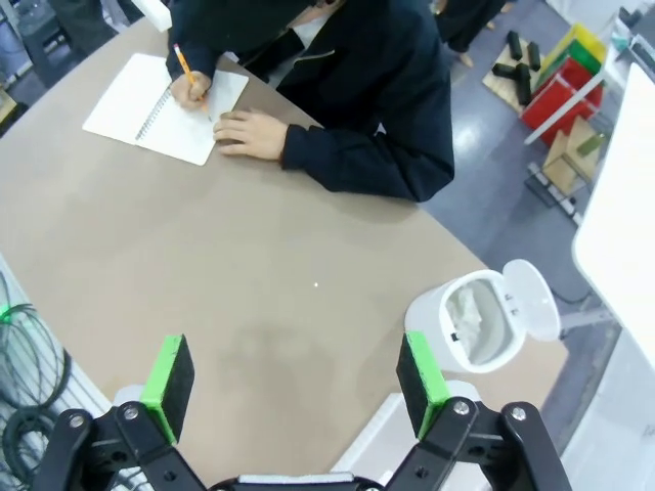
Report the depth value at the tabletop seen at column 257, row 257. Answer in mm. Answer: 578 mm.
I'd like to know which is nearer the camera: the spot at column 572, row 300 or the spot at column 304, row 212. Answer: The spot at column 304, row 212.
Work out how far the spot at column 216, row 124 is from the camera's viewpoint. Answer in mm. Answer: 592 mm.
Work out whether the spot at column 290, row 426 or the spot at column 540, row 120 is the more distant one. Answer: The spot at column 540, row 120.
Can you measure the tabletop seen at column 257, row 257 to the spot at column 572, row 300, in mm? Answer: 1792 mm.
